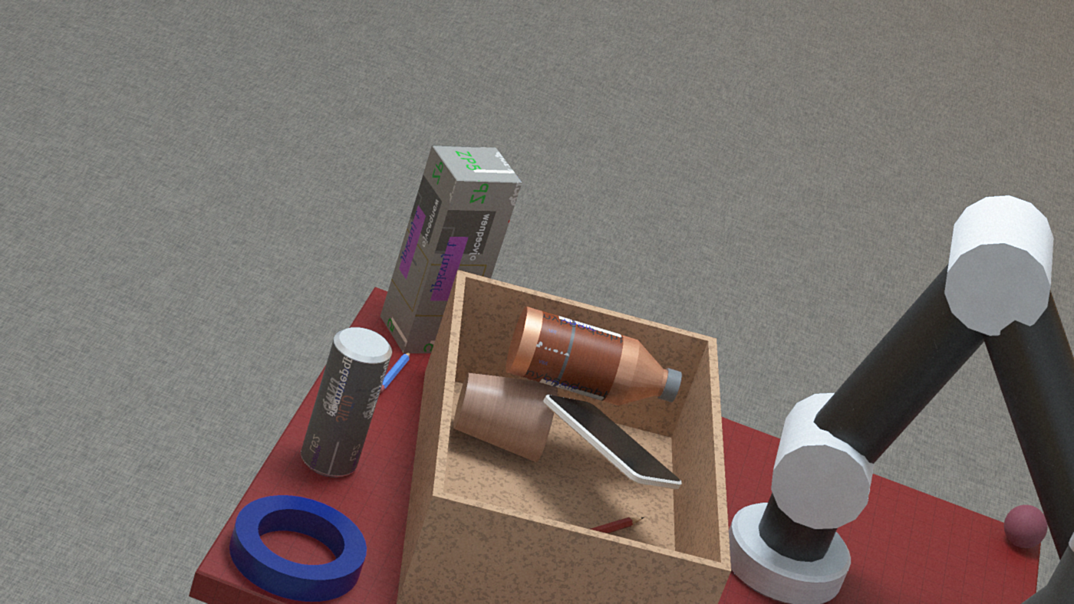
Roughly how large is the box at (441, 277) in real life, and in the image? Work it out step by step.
Actual size ~ 21.4 cm
Edges: (419, 352), (481, 147)
Size in pixels = sqrt((481 - 419)**2 + (352 - 147)**2) = 214 px
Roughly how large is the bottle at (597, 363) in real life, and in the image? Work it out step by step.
Actual size ~ 16.3 cm
Edges: (512, 338), (678, 387)
Size in pixels = sqrt((678 - 512)**2 + (387 - 338)**2) = 173 px
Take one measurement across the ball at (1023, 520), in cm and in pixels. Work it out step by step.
Actual size ~ 4.2 cm
Edges: (1018, 505), (1032, 546)
Size in pixels = sqrt((1032 - 1018)**2 + (546 - 505)**2) = 43 px
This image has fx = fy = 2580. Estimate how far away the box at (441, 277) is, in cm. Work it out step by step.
Distance from the camera = focal length * actual size / size in pixels = 2580 * 21.4 / 214 = 258.0 cm
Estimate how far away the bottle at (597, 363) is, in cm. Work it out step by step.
Distance from the camera = focal length * actual size / size in pixels = 2580 * 16.3 / 173 = 243.1 cm
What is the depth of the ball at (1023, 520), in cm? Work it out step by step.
Distance from the camera = focal length * actual size / size in pixels = 2580 * 4.2 / 43 = 252.0 cm
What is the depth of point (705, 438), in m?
2.380
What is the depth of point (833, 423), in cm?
230.6
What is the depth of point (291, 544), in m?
2.230
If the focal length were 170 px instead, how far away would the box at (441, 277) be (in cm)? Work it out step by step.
Distance from the camera = focal length * actual size / size in pixels = 170 * 21.4 / 214 = 17.0 cm
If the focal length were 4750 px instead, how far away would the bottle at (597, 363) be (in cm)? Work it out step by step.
Distance from the camera = focal length * actual size / size in pixels = 4750 * 16.3 / 173 = 447.5 cm
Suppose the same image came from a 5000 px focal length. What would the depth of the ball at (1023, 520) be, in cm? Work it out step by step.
Distance from the camera = focal length * actual size / size in pixels = 5000 * 4.2 / 43 = 488.4 cm
